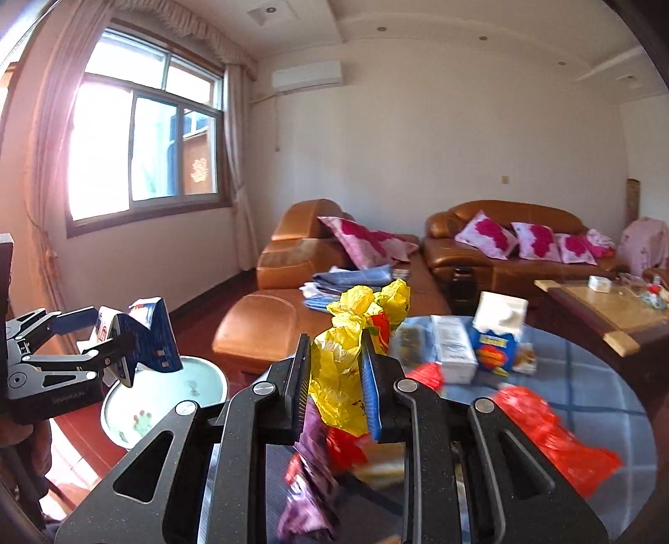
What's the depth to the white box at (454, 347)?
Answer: 12.9 inches.
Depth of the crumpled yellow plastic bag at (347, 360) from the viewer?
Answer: 4.4 inches.
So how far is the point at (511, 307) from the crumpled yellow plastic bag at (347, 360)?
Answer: 11.9 inches.
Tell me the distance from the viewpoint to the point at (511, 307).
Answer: 11.5 inches.
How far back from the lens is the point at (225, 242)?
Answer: 99.9 inches.
